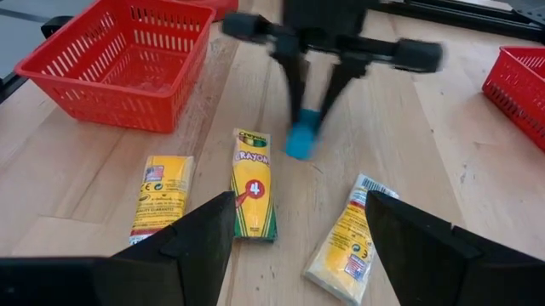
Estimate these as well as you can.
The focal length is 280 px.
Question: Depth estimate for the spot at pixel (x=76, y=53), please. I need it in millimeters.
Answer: 244mm.

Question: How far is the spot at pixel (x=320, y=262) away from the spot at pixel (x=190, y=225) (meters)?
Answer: It comes to 0.131m.

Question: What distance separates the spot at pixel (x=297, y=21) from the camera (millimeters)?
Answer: I'd say 201mm.

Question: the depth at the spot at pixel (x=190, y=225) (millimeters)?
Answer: Looks like 75mm.

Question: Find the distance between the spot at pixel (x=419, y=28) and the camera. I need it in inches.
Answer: Roughly 18.8in.

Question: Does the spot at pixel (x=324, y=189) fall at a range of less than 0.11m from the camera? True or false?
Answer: false

